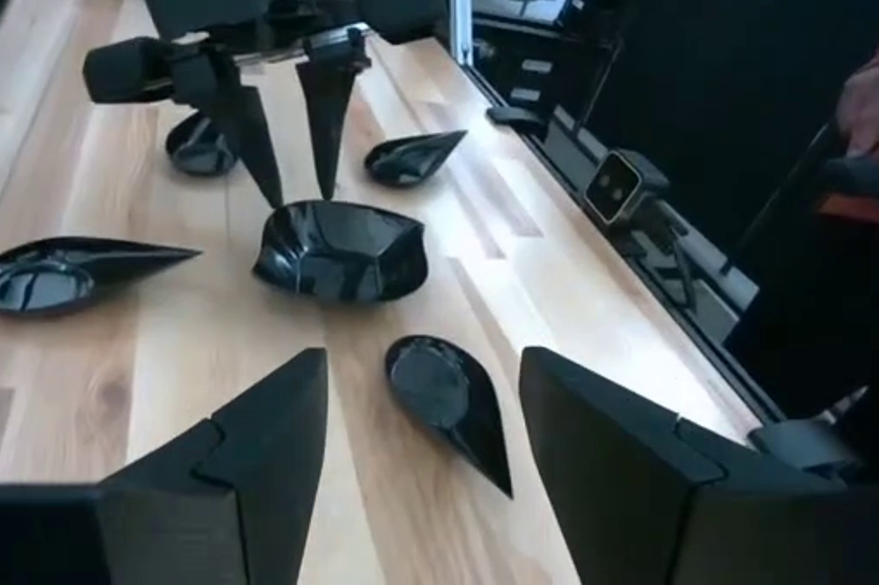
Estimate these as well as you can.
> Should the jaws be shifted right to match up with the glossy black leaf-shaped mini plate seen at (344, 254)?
nope
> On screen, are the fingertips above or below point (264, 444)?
above
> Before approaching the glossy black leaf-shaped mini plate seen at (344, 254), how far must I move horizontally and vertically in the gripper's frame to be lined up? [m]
left by 0.03 m, then down by 0.03 m
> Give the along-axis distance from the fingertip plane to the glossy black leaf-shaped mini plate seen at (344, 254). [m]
around 0.18 m
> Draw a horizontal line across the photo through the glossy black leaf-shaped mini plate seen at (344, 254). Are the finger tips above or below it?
below
